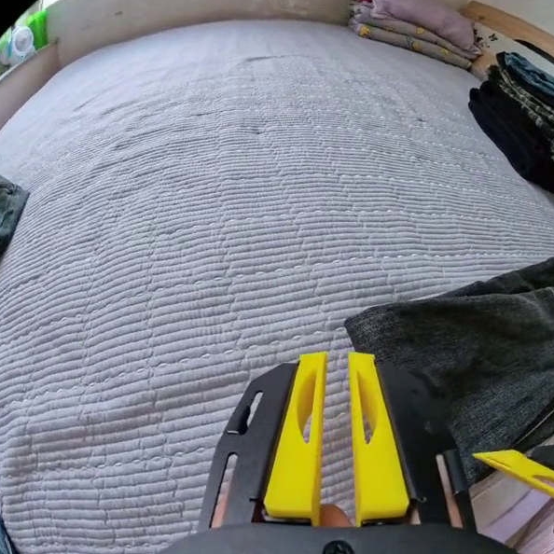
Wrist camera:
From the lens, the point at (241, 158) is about 40.1 cm away.
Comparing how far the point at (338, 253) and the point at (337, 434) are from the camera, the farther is the point at (338, 253).
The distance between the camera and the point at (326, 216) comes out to 33.3 cm.
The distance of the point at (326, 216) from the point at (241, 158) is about 17.4 cm.
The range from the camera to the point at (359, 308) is 26.3 cm.
